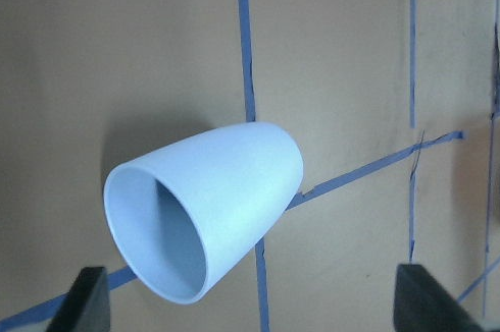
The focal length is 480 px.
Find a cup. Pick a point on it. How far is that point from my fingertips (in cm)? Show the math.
Where the fingertips would meet: pixel (250, 274), depth: about 15.9 cm
Cup: pixel (189, 207), depth: about 22.0 cm
Ahead = object depth - fingertip depth = 22.0 - 15.9 = 6.1 cm
Right of the fingertips: about -2.4 cm
Down from the fingertips: about -1.6 cm
Distance = sqrt(ahead^2 + right^2 + down^2) = sqrt(6.1^2 + (-2.4)^2 + (-1.6)^2) = 6.7 cm
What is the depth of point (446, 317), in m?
0.112
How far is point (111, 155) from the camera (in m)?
0.273
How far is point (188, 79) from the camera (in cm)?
30.4
